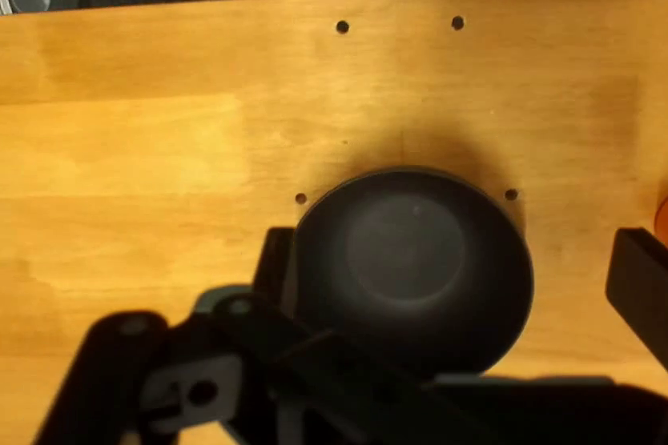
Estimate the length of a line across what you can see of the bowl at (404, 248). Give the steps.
True span ≈ 16.9 cm
Opposite edges: (304, 217), (527, 318)
Apparent span = √((527 − 304)² + (318 − 217)²) = 245 px
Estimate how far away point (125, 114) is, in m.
0.455
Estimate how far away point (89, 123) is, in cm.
46.0
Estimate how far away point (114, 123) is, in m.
0.458
